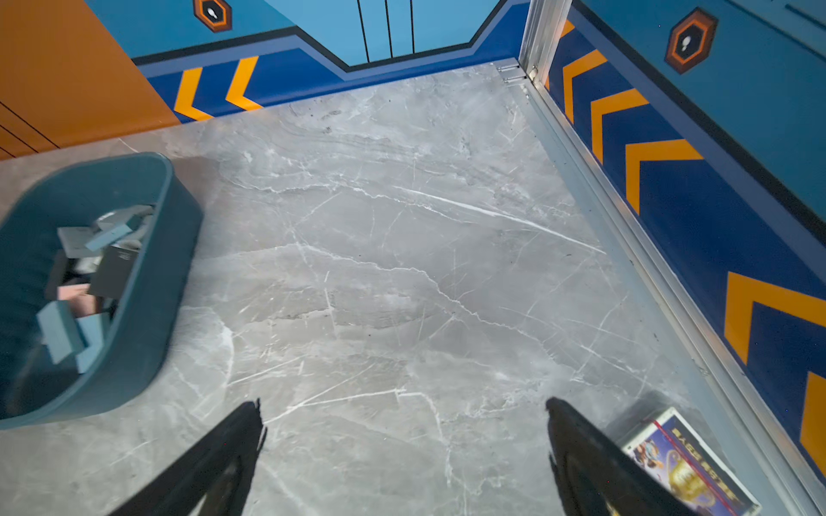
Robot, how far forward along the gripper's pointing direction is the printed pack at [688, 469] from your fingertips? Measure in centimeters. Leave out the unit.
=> 4.7
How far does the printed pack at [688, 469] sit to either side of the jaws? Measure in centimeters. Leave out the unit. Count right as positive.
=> 18.2
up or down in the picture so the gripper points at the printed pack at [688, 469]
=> down
